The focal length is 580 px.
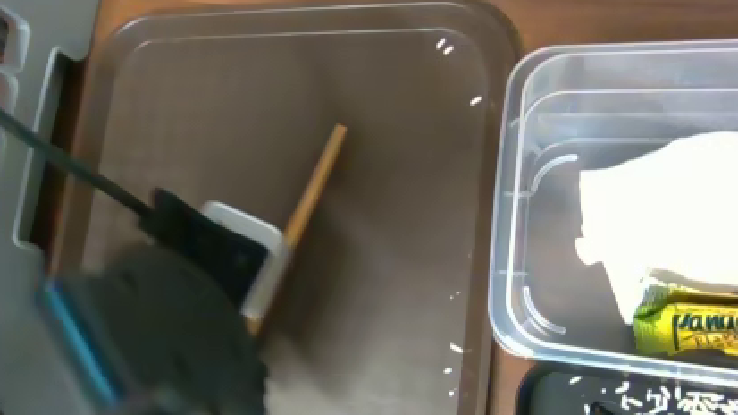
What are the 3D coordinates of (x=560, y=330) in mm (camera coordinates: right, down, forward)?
(102, 67, 328)

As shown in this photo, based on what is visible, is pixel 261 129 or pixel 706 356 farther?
pixel 261 129

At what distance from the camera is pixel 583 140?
34.5 cm

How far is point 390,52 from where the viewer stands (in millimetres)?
385

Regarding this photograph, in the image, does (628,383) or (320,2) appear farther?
(320,2)

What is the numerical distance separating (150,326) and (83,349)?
0.024 m

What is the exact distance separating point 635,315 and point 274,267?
0.186 m

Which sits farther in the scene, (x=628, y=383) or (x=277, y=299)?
(x=277, y=299)

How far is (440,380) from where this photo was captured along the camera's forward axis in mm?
335

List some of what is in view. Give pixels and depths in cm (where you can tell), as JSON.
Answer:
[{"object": "crumpled white napkin", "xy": [721, 204], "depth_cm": 30.4}, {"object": "clear tub", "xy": [560, 188]}]

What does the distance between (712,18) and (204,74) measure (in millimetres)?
310

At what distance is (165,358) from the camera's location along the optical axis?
14.9 cm

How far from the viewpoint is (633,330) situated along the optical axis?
0.320 metres

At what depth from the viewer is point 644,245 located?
30.8 centimetres

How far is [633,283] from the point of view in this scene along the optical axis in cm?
31.4

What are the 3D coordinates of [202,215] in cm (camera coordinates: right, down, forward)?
(-7.5, 0.4, 25.5)

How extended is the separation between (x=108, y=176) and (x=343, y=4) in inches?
8.14

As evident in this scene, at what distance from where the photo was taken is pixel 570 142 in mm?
347
